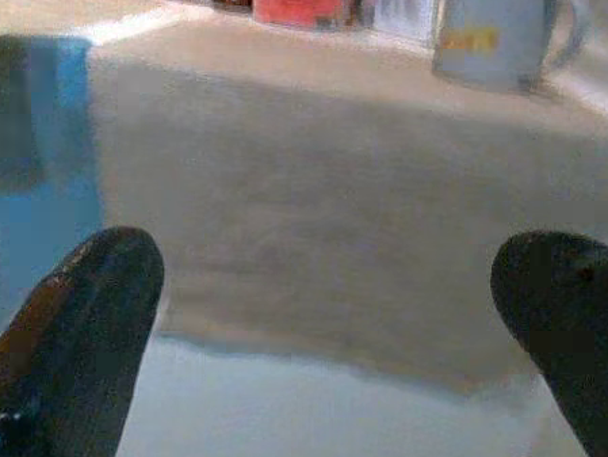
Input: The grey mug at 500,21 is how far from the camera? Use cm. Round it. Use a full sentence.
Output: The grey mug at 500,21 has a depth from the camera of 33 centimetres.
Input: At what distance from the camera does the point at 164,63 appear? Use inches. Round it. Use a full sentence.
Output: Seen from the camera, the point at 164,63 lies at a depth of 12 inches.
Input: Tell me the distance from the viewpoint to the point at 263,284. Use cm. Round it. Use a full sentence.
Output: The point at 263,284 has a depth from the camera of 35 centimetres.
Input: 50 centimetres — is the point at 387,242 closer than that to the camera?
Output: Yes.
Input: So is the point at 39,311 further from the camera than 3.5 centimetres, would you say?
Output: Yes.
